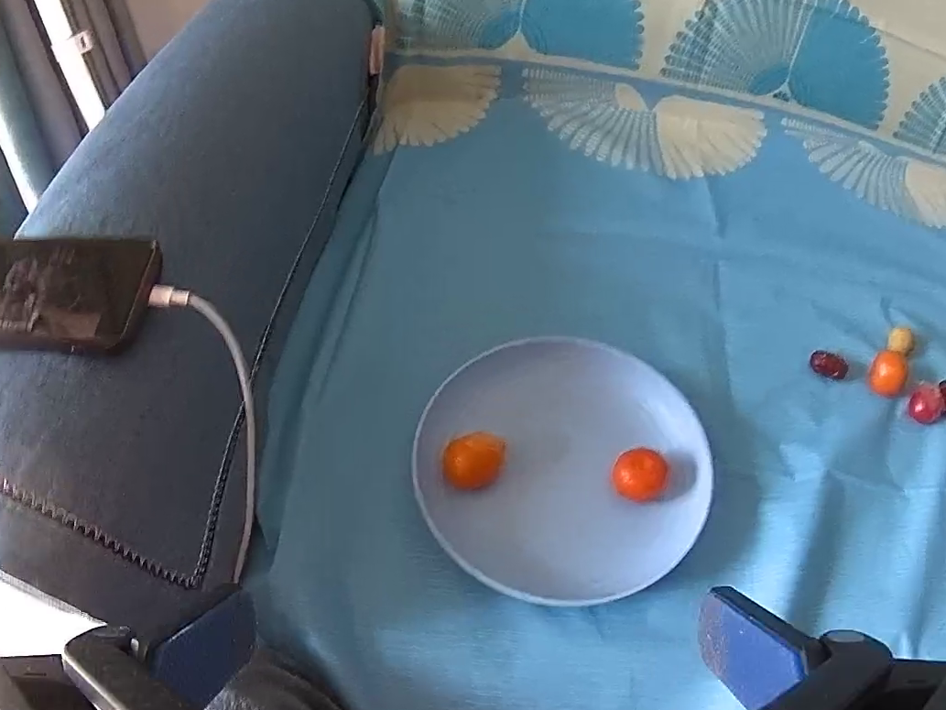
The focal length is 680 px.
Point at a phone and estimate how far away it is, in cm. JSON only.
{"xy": [41, 294], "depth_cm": 31.2}
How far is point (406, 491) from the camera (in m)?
0.42
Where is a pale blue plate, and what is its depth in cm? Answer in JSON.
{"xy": [561, 575], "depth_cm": 39.9}
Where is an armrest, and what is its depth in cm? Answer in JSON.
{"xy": [154, 327], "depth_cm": 33.0}
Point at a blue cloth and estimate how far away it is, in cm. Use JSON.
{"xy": [592, 254], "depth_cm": 54.8}
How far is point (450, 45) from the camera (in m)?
0.63
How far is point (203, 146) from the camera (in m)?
0.41
